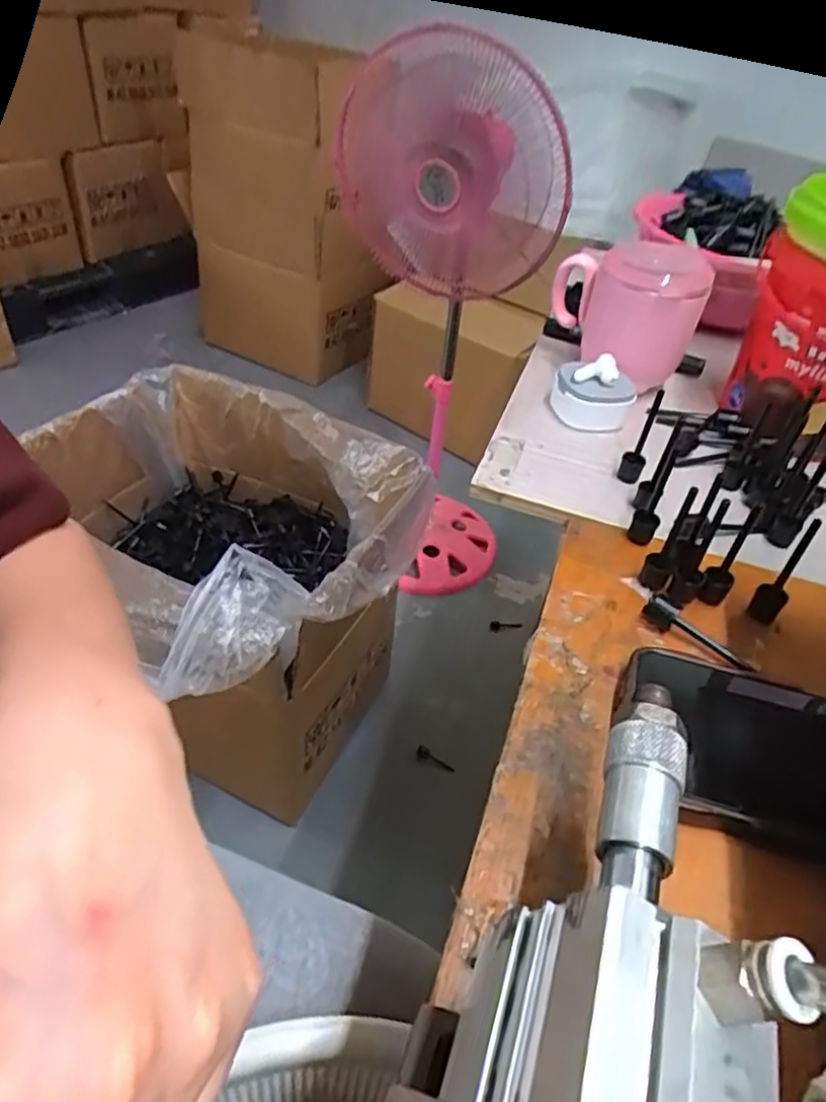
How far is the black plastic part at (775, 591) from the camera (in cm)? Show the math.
Opposite edges: (822, 522), (752, 620)
Actual size ≈ 5.9 cm
Size in the image = √((822 - 752)² + (620 - 522)²) = 120 px
Focal length ≈ 690 px
Distance = focal length · actual size / size in the image = 690 · 5.9 / 120 = 33.9 cm
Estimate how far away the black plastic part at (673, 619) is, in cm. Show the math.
Opposite edges: (650, 595), (751, 673)
Actual size ≈ 6.3 cm
Size in the image = √((751 - 650)² + (673 - 595)²) = 128 px
Distance = focal length · actual size / size in the image = 690 · 6.3 / 128 = 34.0 cm
